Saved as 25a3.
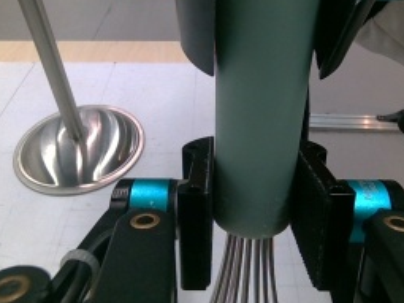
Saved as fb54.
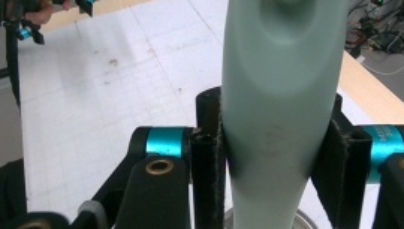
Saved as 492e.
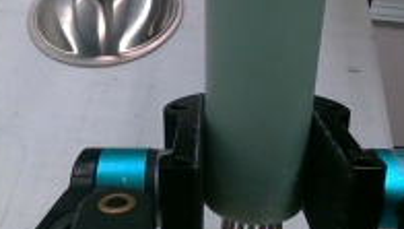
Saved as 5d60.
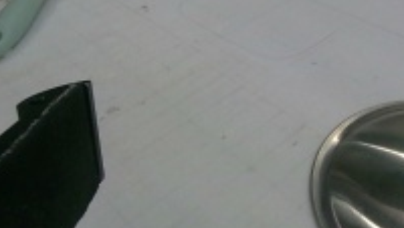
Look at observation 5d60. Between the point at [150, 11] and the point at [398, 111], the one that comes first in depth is the point at [398, 111].
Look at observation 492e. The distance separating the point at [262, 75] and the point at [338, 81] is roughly 12.5 inches.
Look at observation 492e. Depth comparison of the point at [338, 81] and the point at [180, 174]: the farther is the point at [338, 81].
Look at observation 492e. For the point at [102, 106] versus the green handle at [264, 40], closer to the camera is the green handle at [264, 40].
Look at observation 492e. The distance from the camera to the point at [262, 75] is 3.2 inches.
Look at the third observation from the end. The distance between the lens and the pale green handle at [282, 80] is 2.8 inches.
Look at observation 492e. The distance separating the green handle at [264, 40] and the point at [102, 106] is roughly 12.0 inches.
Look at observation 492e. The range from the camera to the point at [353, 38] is 16.1 inches.
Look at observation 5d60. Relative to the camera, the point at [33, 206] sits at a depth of 2.9 inches.
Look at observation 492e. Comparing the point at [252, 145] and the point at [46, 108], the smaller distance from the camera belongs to the point at [252, 145].
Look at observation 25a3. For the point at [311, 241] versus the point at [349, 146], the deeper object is the point at [349, 146].
